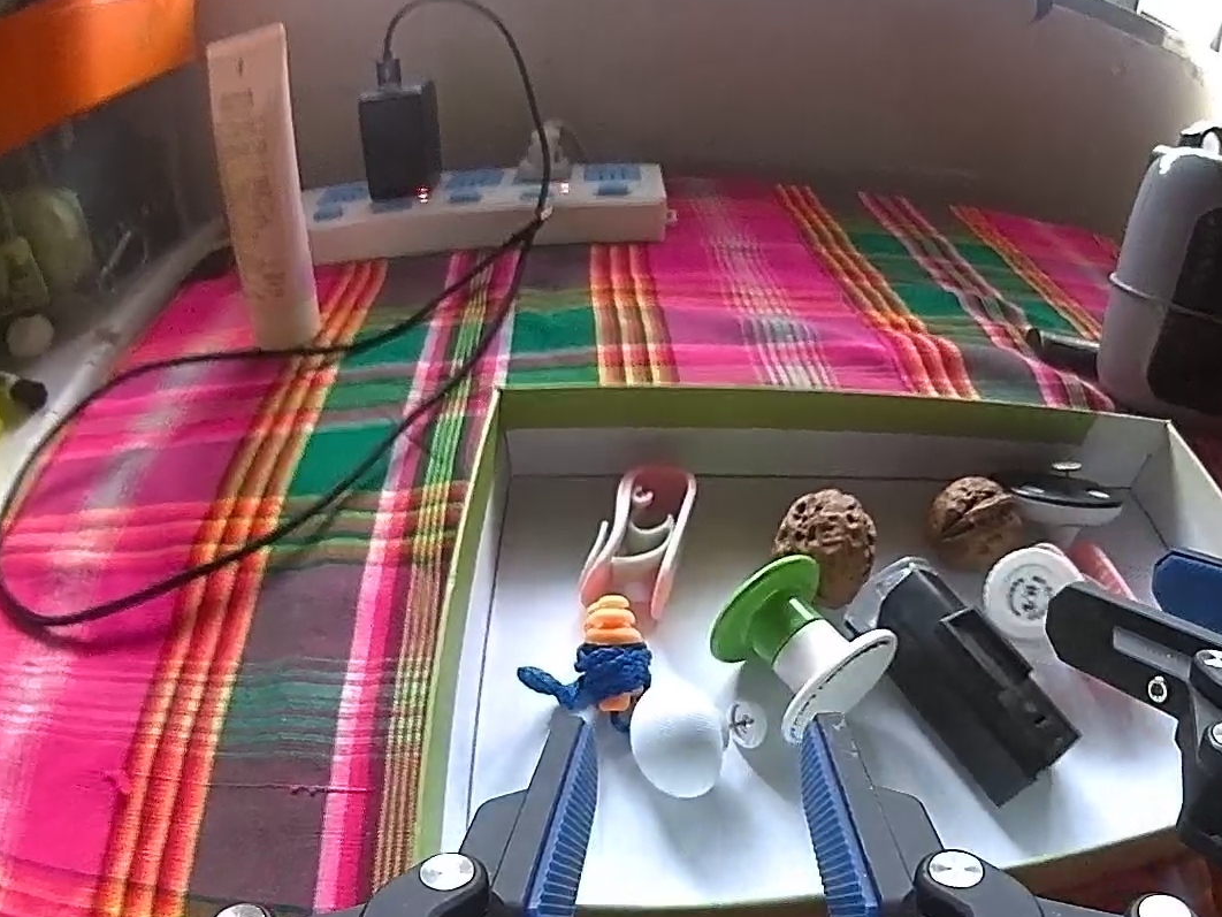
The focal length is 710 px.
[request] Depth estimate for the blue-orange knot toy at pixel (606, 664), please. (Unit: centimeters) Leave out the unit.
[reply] 15.9
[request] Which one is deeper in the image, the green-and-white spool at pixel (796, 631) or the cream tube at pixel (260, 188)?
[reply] cream tube
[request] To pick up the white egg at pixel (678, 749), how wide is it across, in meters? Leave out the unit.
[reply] 0.020
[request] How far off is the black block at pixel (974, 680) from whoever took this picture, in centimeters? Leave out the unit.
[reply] 15.8
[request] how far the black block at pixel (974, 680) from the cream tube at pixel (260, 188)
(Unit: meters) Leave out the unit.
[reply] 0.313
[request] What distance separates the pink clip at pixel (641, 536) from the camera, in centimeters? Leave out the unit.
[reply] 19.0
